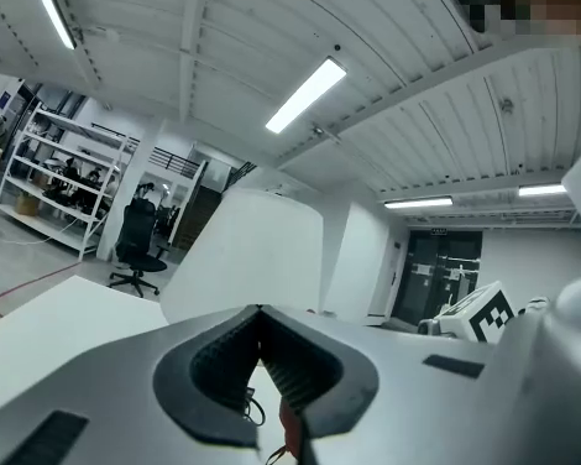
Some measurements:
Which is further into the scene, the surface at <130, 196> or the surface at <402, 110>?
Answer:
The surface at <130, 196> is farther.
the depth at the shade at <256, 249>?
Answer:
0.19 metres.
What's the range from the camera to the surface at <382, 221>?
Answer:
Roughly 3.86 metres.
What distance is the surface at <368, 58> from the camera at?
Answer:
I'd say 1.26 metres.
